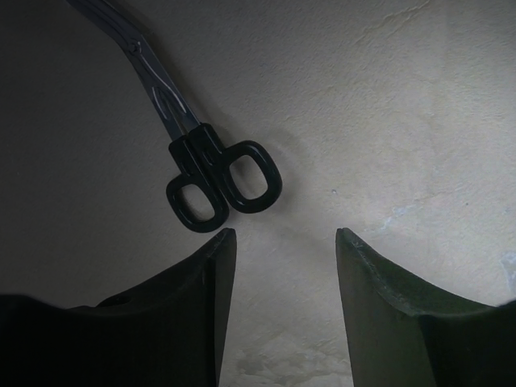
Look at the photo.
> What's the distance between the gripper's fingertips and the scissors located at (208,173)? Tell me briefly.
Looks like 54 mm.
